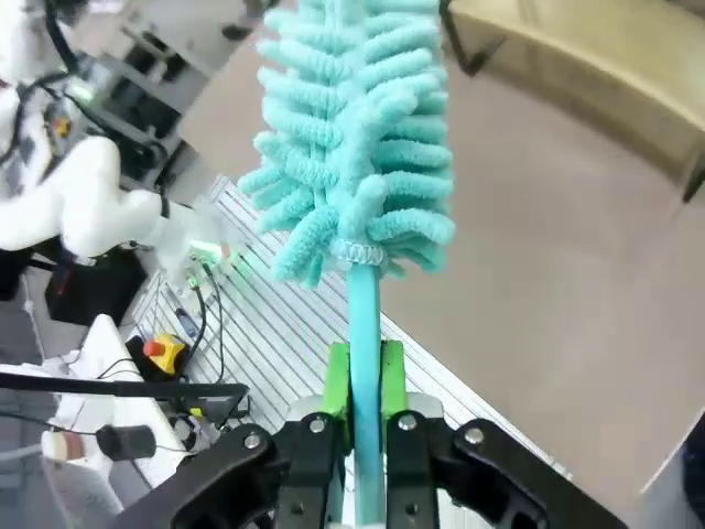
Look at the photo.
[request] Which is the more distant of the teal duster at column 353, row 144 and the spot at column 556, row 203?
[reply] spot at column 556, row 203
[request] How far back from the lens is the spot at column 490, row 334 in m? Number only.
[reply] 0.502
[request] Please compare the spot at column 223, row 419 and the spot at column 318, row 457 and say which is nearer to the camera.
[reply] spot at column 318, row 457
[request] How far off is the spot at column 199, row 373 from whoever took this picture in m? Number only.
[reply] 0.878
[request] Judging from the image, how far is the spot at column 318, row 457 from the spot at column 181, row 367 in m? Number only.
[reply] 0.923
[request] Compute the depth of the spot at column 31, row 440 in camera coordinates. (Unit: m) Number only.
[reply] 2.127
